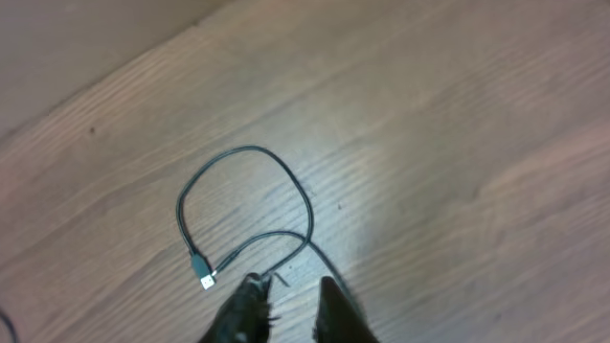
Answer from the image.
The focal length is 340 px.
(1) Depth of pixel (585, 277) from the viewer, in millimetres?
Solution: 355
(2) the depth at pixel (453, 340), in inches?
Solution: 14.1
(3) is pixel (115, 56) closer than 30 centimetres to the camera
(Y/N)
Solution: N
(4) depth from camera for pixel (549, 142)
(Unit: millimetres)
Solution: 381
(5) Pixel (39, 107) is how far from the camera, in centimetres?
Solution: 44.8
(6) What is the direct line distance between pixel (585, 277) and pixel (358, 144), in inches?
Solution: 10.7
